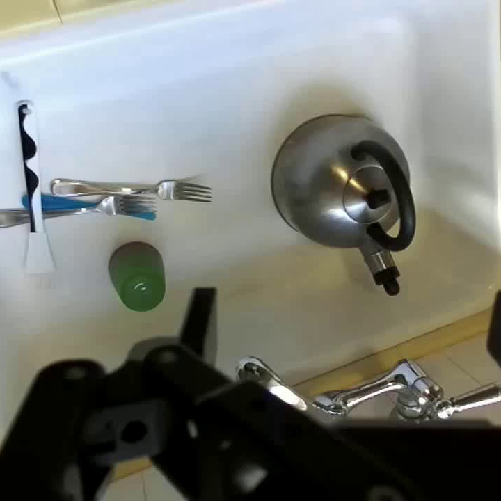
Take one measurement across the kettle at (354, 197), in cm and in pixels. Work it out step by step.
Real size ~ 17.5 cm
Opposite edges: (322, 244), (394, 140)
Size in pixels = sqrt((394 - 322)**2 + (244 - 140)**2) = 126 px
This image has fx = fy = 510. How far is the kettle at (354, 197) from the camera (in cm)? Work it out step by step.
Depth = focal length * real size / size in pixels = 510 * 17.5 / 126 = 70.8 cm
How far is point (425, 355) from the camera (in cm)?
73.9
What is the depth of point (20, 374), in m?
0.704
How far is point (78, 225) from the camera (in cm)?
70.1
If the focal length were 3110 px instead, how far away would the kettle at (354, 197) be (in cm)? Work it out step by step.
Depth = focal length * real size / size in pixels = 3110 * 17.5 / 126 = 431.9 cm
